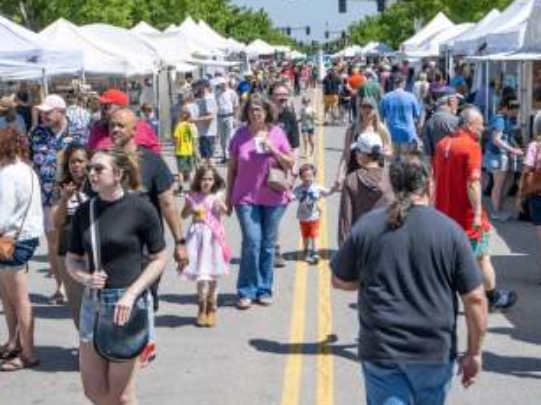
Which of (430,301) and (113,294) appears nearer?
(430,301)

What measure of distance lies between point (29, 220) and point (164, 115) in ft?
65.7

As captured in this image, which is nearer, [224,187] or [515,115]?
[224,187]

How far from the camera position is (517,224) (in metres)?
13.1

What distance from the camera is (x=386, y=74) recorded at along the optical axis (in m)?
31.7

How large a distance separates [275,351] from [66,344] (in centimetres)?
181

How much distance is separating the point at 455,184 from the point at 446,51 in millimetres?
18857

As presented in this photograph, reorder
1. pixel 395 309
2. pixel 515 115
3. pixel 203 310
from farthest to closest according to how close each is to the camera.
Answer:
1. pixel 515 115
2. pixel 203 310
3. pixel 395 309

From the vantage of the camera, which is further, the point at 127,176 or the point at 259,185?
the point at 259,185

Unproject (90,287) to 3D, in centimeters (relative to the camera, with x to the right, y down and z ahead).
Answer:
(-94, 45, 496)

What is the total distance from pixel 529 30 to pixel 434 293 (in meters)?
13.1

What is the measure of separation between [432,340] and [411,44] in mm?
30783

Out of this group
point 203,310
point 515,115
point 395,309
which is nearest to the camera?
point 395,309

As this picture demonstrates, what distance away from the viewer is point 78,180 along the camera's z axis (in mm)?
6723

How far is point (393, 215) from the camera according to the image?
4.16 metres

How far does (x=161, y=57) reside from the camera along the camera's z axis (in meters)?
25.8

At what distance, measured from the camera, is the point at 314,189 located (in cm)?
1045

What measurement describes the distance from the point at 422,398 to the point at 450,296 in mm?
484

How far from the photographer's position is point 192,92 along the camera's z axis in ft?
70.7

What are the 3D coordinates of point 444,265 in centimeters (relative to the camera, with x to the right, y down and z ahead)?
(77, 28, 413)

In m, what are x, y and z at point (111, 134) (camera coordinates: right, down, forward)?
(-1.16, -0.50, 6.94)

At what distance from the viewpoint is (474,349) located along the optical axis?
4359 mm

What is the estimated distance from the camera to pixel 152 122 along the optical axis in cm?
2105
